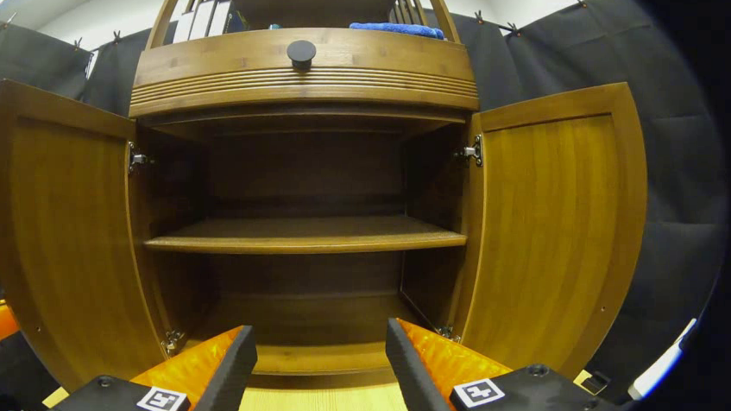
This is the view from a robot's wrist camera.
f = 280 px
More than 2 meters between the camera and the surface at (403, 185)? No.
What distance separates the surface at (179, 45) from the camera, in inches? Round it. Approx. 12 inches.
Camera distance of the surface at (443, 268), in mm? Approx. 592 millimeters.
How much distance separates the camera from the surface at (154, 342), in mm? Approx. 347 millimeters.
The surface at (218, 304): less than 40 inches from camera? Yes.
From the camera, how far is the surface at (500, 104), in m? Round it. Approx. 1.09 meters.
